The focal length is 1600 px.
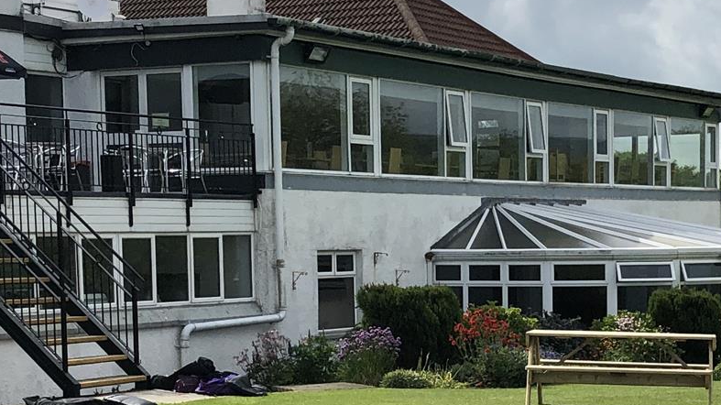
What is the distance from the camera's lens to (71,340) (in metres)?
15.8

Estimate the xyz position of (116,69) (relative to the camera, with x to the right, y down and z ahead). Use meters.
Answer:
(-3.51, -1.92, 23.09)

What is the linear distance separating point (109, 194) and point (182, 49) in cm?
342

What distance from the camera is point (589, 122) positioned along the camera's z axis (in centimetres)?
3124

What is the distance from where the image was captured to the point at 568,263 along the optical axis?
25149 millimetres

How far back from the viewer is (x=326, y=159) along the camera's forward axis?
23.4 m

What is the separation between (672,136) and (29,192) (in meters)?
19.6

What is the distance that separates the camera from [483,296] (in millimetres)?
25726

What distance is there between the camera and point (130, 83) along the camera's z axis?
76.2 ft

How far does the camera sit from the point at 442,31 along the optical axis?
30.5 m

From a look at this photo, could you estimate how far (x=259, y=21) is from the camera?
21416 mm

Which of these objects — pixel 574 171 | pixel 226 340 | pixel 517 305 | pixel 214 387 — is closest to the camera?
pixel 214 387

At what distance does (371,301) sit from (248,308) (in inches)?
66.6

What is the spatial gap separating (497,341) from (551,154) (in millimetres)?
9031

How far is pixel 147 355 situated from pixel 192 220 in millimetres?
1900

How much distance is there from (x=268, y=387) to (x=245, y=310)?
277 centimetres

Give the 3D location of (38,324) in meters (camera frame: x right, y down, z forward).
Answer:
(-3.25, 1.23, 16.36)

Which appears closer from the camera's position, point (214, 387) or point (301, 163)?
point (214, 387)

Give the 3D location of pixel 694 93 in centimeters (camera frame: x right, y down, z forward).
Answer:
(725, -235, 3463)

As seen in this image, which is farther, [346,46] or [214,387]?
[346,46]

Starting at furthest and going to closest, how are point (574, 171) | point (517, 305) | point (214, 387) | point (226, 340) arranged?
point (574, 171), point (517, 305), point (226, 340), point (214, 387)

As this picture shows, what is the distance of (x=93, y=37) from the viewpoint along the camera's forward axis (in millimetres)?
22886

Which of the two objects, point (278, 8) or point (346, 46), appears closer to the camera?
point (346, 46)
